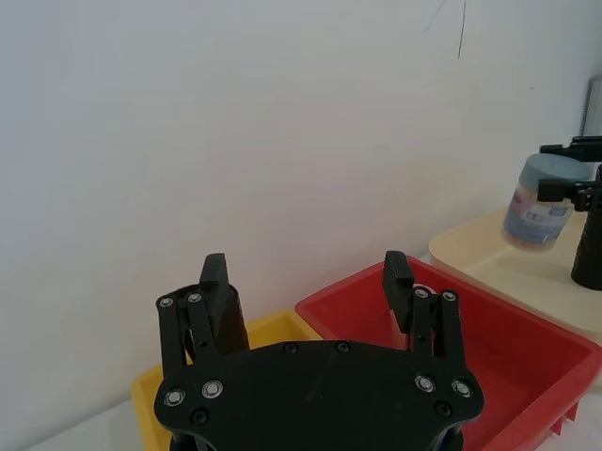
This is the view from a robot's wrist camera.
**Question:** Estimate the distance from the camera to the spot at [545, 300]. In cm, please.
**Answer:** About 52.6cm

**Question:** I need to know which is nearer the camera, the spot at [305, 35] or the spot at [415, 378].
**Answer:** The spot at [415, 378]

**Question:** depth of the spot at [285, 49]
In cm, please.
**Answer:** About 38.8cm

